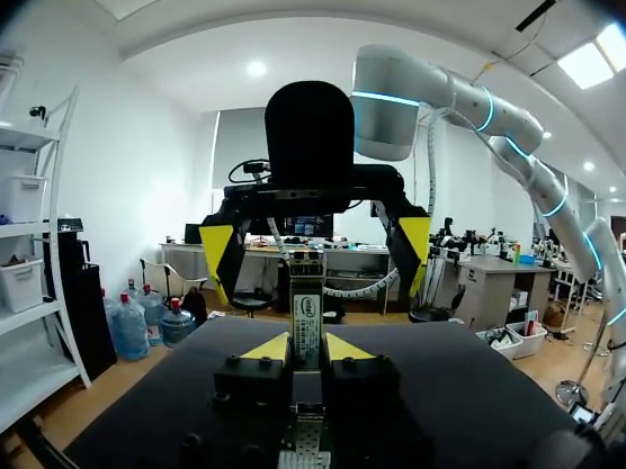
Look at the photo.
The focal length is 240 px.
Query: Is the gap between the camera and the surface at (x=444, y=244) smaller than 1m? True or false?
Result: false
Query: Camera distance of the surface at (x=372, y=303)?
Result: 2.88m
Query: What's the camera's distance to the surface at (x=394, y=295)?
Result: 2.79m
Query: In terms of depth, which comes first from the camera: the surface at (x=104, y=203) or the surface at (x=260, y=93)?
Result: the surface at (x=104, y=203)
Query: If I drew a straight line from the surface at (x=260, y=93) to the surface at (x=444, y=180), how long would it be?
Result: 2.52m
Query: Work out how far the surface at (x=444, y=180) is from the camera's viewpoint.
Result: 2.67m
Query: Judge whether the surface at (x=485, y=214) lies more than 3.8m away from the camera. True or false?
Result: false
